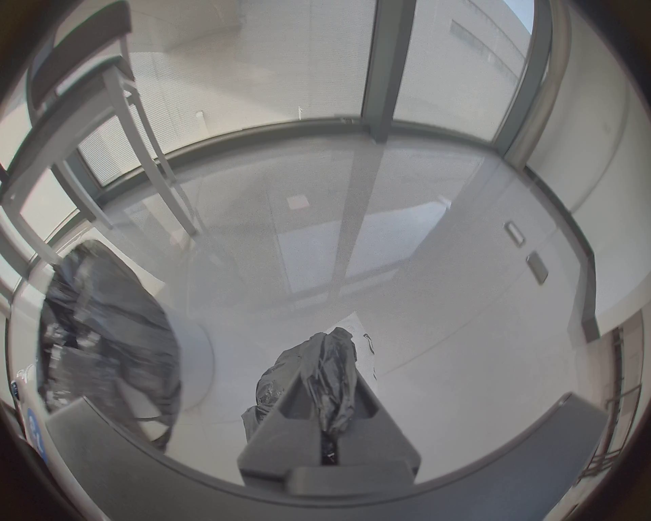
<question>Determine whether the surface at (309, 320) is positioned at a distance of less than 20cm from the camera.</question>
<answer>no</answer>
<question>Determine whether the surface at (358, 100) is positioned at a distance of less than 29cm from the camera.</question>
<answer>no</answer>
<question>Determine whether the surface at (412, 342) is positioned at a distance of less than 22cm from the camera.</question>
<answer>no</answer>
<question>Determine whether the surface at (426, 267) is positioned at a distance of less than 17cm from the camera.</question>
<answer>no</answer>
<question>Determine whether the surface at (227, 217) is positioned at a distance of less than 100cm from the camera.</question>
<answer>yes</answer>
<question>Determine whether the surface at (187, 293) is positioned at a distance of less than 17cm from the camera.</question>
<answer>no</answer>
